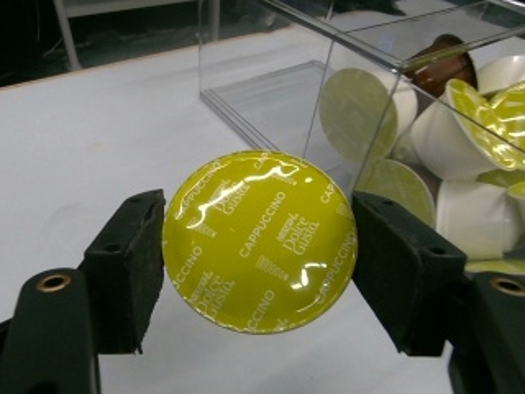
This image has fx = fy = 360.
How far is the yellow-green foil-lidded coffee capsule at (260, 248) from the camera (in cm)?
9.3
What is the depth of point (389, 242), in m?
0.08
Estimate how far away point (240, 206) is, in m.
0.09
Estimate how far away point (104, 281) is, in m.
0.07
